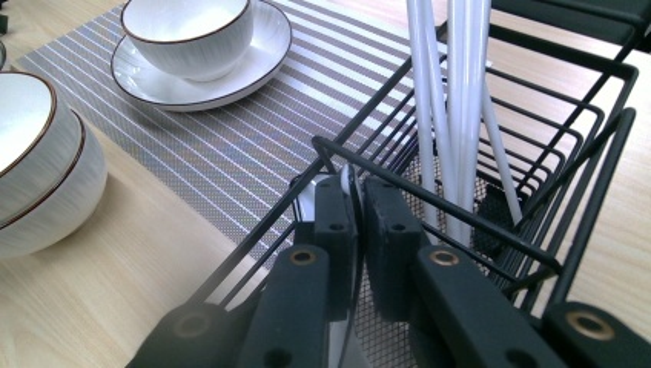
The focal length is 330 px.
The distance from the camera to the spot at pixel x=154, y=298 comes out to 23 cm.
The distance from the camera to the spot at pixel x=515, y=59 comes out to 35 cm.
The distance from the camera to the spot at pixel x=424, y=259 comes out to 7 cm.
